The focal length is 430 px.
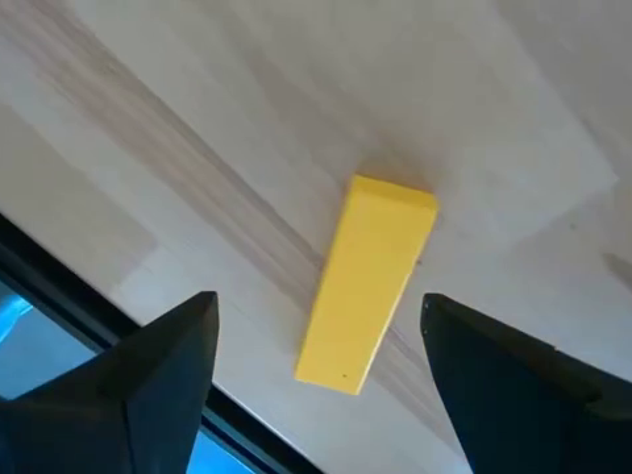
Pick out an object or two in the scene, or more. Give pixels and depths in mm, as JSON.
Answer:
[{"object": "yellow block", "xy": [369, 285], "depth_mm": 150}]

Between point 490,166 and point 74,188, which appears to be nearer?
point 490,166

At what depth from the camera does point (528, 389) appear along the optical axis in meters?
0.070

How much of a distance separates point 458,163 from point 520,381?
3.17 inches

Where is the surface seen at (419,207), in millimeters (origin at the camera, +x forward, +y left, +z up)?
(136, -32, 9)

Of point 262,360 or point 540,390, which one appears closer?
point 540,390

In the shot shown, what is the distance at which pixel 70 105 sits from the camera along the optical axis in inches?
5.73

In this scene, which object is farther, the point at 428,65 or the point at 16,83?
the point at 16,83

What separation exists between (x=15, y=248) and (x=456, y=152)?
0.184 meters

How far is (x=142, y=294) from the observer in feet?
0.598

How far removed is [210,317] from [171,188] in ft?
0.268

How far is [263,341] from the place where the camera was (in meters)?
0.184

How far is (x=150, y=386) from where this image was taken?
0.060 meters

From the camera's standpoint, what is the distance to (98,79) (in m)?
0.140

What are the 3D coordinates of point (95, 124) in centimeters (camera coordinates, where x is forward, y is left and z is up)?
(14.7, 8.0, 4.1)

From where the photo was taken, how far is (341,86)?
0.426 feet

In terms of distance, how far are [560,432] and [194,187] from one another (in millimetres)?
130

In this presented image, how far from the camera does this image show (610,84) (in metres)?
0.121
